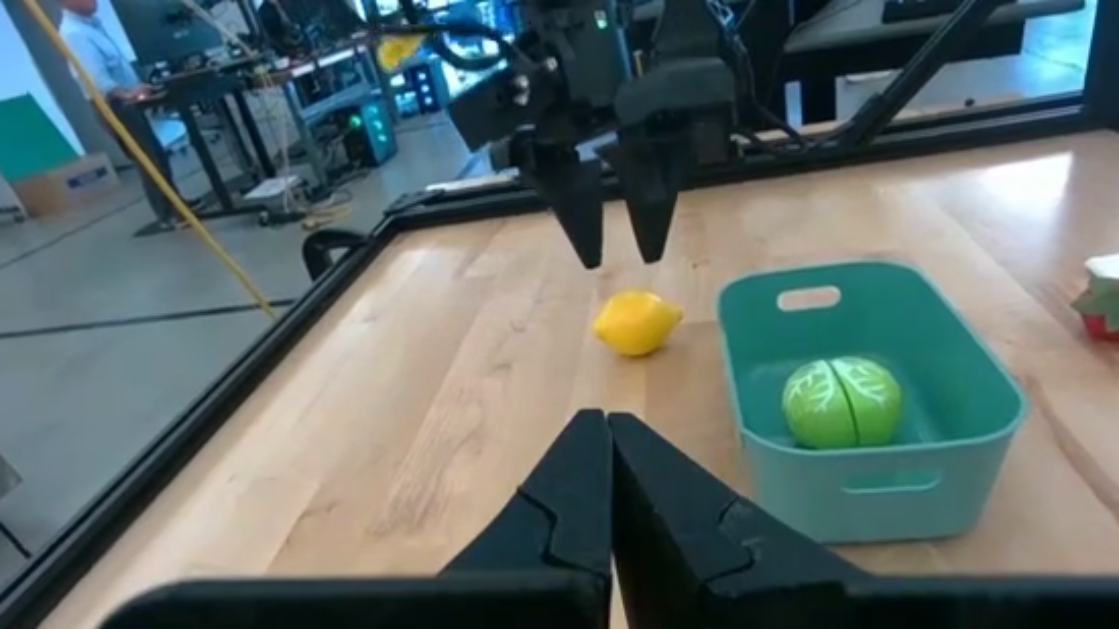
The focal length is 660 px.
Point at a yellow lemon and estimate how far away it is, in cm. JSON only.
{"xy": [635, 322], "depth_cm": 41.1}
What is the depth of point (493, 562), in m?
0.061
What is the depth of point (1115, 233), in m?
0.443
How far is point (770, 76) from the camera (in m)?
0.959
